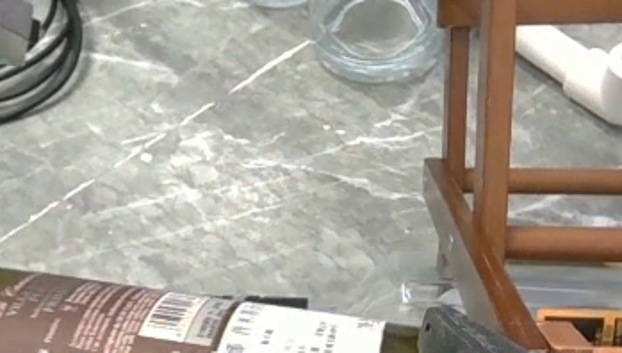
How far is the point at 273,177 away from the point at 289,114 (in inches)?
2.09

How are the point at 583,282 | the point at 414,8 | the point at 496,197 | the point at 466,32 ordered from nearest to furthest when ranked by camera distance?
the point at 496,197 → the point at 583,282 → the point at 466,32 → the point at 414,8

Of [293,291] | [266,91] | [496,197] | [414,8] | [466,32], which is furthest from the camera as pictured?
[266,91]

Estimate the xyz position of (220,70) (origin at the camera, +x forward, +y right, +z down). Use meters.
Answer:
(0.559, -0.067, -0.076)

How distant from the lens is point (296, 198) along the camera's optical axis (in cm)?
49.1

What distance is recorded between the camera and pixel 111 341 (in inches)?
8.85

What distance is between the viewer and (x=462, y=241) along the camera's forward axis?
26.6cm

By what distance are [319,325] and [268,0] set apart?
39.5 cm

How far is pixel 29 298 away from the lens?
0.238 meters

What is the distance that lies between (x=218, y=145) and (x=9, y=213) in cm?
14.6

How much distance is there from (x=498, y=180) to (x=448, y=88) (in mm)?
113

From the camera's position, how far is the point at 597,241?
0.924 feet

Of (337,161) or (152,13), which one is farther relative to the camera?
(152,13)

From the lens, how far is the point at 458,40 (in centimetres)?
37.5

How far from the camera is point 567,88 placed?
521mm

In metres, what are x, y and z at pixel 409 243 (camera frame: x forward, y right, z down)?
(0.469, 0.057, 0.040)

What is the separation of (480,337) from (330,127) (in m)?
0.406

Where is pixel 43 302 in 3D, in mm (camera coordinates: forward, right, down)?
(237, -85, 40)

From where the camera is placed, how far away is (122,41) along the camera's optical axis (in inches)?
22.86

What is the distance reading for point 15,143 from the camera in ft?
1.730

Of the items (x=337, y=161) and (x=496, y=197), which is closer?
(x=496, y=197)

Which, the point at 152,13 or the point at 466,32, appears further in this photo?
the point at 152,13

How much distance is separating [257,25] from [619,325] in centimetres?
35.4
